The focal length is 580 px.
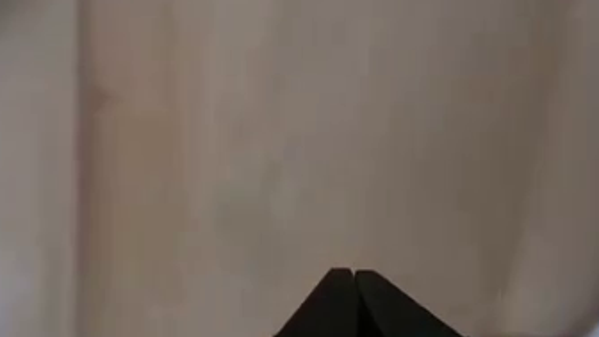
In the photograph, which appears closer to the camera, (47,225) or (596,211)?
(596,211)

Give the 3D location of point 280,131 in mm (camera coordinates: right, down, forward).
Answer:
(-5, -10, 159)

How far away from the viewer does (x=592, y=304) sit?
0.456 ft

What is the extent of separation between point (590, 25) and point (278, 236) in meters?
0.094

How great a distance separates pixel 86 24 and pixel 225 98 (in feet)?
0.163

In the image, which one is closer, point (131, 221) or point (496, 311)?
point (496, 311)

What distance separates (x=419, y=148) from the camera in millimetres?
147

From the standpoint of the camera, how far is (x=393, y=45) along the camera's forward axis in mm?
145

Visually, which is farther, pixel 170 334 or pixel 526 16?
pixel 170 334

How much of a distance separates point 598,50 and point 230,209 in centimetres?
10.2

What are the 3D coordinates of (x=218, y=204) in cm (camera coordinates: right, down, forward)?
(-2.4, 1.1, 16.9)

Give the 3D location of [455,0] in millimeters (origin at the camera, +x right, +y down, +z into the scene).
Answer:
(37, -40, 139)

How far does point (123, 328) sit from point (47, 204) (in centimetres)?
4.8

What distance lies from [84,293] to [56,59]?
7.6cm

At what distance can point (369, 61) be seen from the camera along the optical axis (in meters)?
0.148

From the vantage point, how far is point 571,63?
0.436 ft

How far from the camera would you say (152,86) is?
0.170 m

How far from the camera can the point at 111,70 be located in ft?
0.570

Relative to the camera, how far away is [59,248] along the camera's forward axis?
19.1 centimetres

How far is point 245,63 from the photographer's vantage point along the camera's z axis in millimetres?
159

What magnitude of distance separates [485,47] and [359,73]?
0.031 meters
